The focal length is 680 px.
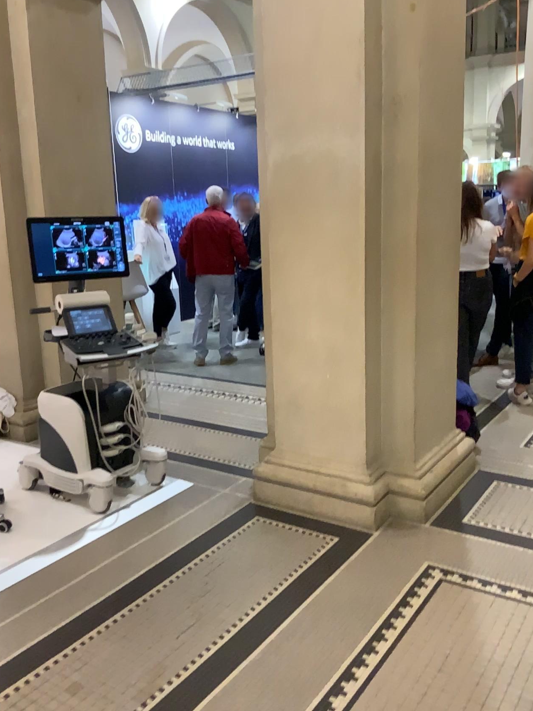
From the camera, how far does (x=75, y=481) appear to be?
11.6ft

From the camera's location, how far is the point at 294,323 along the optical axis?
341cm

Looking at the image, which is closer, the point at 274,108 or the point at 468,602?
the point at 468,602

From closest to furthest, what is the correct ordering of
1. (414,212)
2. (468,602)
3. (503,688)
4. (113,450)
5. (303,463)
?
(503,688) → (468,602) → (414,212) → (303,463) → (113,450)

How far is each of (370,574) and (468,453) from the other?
1248 mm

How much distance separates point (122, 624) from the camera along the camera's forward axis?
261 centimetres

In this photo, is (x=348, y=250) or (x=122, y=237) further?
(x=122, y=237)

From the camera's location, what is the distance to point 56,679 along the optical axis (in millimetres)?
2317

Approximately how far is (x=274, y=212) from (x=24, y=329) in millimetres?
2104

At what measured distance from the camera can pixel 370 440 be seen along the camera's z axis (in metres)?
3.43

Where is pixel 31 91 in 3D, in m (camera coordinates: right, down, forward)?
(-1.52, -1.70, 4.37)

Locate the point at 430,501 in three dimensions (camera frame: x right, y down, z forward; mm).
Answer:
(828, 735, 3408)

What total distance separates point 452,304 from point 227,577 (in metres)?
1.75

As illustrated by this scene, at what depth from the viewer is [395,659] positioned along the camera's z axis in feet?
7.63

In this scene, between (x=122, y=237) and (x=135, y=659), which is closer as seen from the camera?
(x=135, y=659)

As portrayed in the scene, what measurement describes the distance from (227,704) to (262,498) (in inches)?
59.0

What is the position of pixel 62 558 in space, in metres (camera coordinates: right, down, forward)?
(-0.93, 0.92, 3.11)

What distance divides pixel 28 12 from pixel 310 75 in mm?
2292

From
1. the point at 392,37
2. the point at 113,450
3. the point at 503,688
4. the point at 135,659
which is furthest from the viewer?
the point at 113,450

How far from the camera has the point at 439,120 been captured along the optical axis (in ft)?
10.8

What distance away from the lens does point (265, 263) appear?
134 inches

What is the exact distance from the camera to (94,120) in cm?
492

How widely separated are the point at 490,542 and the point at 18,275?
331cm
